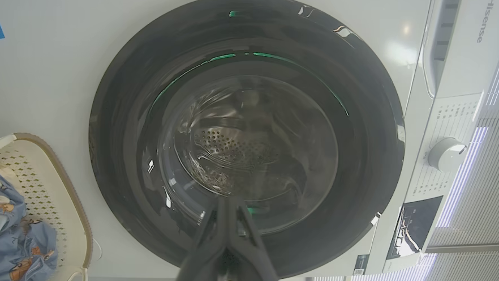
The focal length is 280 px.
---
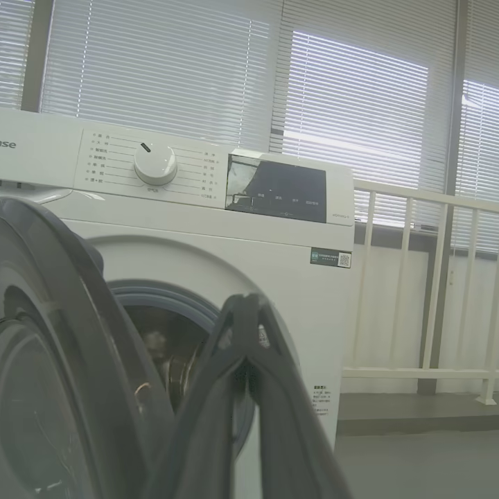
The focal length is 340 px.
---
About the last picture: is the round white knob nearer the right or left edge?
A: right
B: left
B
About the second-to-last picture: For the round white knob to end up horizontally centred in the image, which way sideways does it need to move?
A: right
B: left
B
